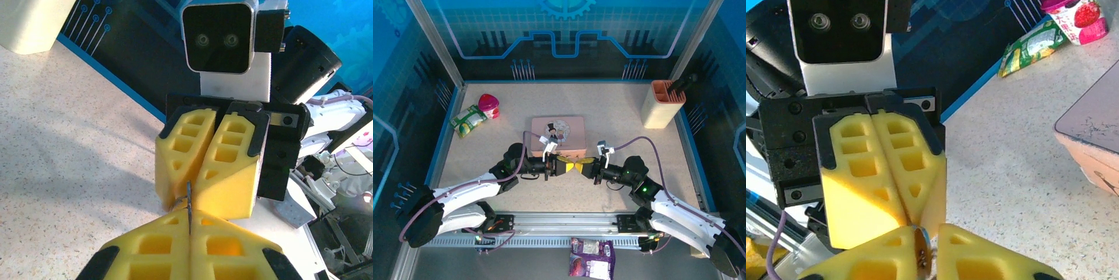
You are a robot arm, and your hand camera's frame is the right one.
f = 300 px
Compute the displacement from the fingertips to the padlock at (922, 257) in the end-effector frame. No need to be exact. Write numbers in words.
left by one millimetre, down by two millimetres, back by four millimetres
